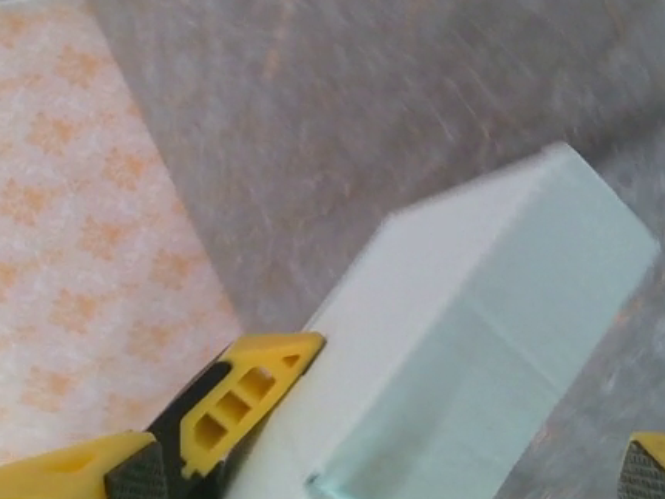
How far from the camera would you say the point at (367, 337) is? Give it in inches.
Approx. 7.3in.

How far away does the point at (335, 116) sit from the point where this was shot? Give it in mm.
Approx. 364mm.

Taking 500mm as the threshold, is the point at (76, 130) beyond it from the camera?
Yep.

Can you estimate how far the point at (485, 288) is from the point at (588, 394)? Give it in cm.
Approx. 16.4cm.

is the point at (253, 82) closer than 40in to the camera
Yep.

